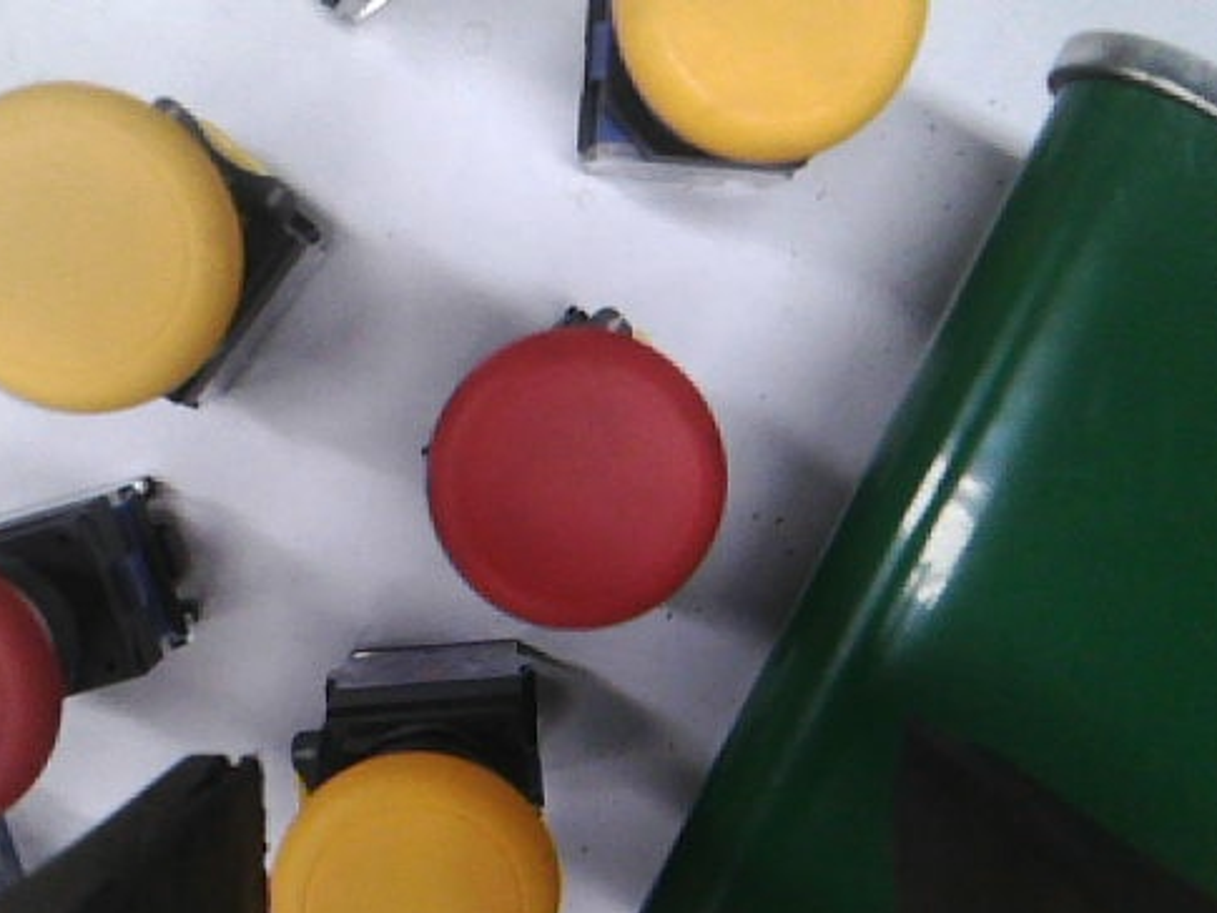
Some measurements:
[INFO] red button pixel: <578, 480>
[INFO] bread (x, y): Not found.
